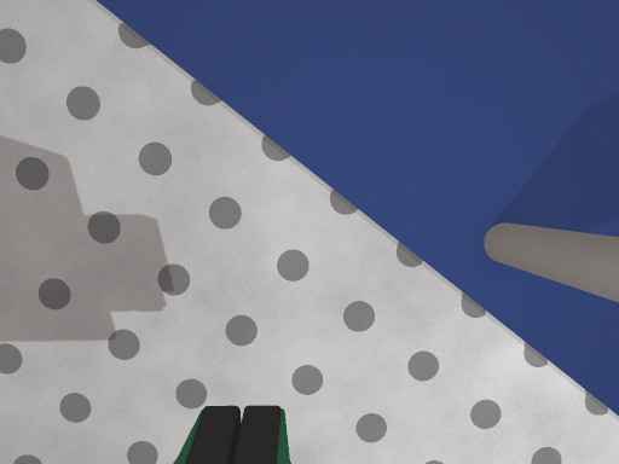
Q1. Which is farther away in this picture, the surface at (346, 370) or the surface at (325, 47)?
A1. the surface at (325, 47)

Q2. Which is farther away in this picture, the surface at (553, 177) or the surface at (469, 446)?
A2. the surface at (553, 177)

Q3. Which is farther away in this picture, the surface at (445, 348) or the surface at (370, 210)?
A3. the surface at (370, 210)

Q4. Depth reading at the surface at (288, 53), in inches?
A4. 32.6 in

Q5. How much distance lies between the surface at (445, 348) and the surface at (469, 446), point to point, in inches?
A5. 1.8 in

